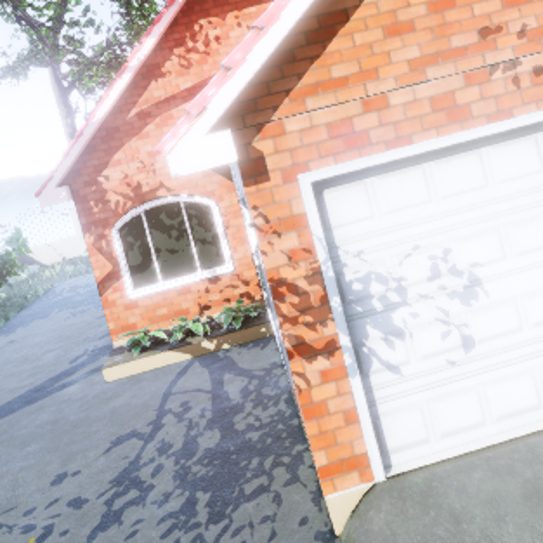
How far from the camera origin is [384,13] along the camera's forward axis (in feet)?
13.4

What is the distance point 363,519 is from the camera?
4761 millimetres

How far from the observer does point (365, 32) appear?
162 inches

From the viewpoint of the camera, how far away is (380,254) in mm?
4618

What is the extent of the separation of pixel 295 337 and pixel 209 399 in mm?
3807

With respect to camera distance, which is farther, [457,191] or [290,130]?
[457,191]

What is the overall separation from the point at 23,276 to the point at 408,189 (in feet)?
76.2

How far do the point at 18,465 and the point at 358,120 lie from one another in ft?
20.7

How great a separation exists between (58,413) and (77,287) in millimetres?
11192

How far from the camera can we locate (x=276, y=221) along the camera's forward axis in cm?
437

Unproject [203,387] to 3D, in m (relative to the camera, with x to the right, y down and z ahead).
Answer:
(-0.99, 1.58, 8.48)

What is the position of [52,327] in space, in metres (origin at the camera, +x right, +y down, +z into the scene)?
(-5.61, 1.28, 14.63)

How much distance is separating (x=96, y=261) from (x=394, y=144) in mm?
7302

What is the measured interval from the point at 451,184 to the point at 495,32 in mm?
1276

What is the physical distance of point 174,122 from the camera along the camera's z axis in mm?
9841

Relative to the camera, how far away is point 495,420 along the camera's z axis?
501 cm

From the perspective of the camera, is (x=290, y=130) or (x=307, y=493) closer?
(x=290, y=130)

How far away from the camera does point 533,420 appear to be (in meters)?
5.05

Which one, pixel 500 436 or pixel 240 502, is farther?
pixel 240 502

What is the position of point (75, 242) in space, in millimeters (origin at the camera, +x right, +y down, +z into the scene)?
(-9213, -1560, 26056)

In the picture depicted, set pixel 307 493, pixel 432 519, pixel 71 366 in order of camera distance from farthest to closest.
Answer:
pixel 71 366
pixel 307 493
pixel 432 519

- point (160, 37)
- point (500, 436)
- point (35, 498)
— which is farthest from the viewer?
point (160, 37)

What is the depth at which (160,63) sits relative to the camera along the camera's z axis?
958 centimetres
